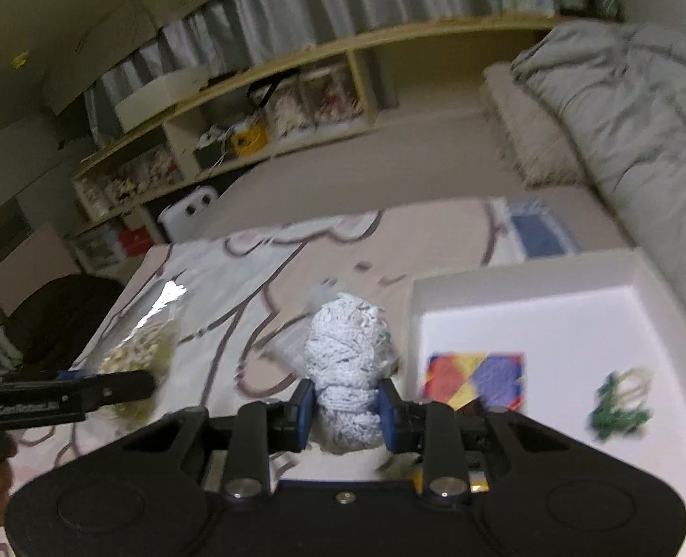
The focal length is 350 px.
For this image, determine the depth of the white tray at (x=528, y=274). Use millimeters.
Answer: 333mm
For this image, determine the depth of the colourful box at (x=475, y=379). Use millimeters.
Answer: 277mm
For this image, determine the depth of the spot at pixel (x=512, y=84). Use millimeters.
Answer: 639mm
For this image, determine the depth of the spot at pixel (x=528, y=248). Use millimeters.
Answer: 404mm
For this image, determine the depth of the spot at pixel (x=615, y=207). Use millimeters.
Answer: 411mm
